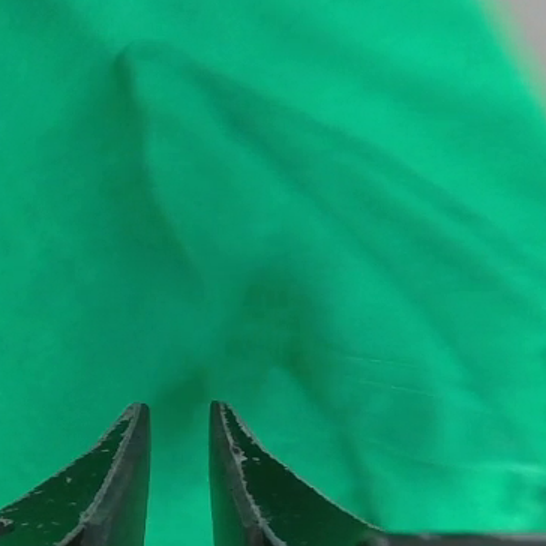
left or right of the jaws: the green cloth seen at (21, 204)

left

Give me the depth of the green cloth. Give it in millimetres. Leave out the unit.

134

